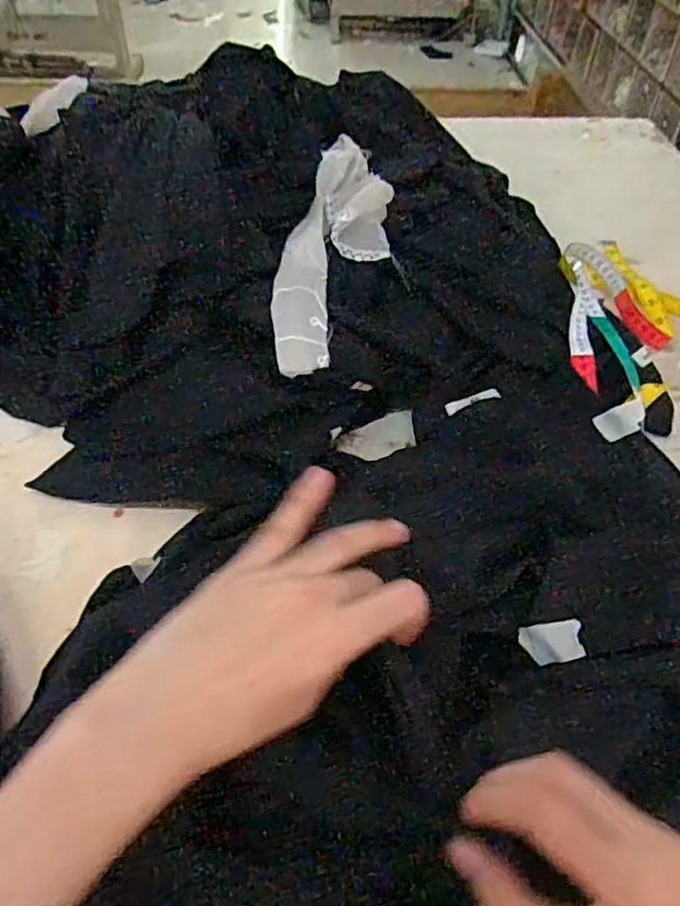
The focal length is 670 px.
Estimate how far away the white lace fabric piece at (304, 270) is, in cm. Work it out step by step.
Opposite edges: (367, 160), (279, 373)
Real size ≈ 19.7 cm
Size in pixels = √((367 - 279)² + (373 - 160)²) = 230 px
Distance from the camera = focal length × real size / size in pixels = 670 × 19.7 / 230 = 57.4 cm
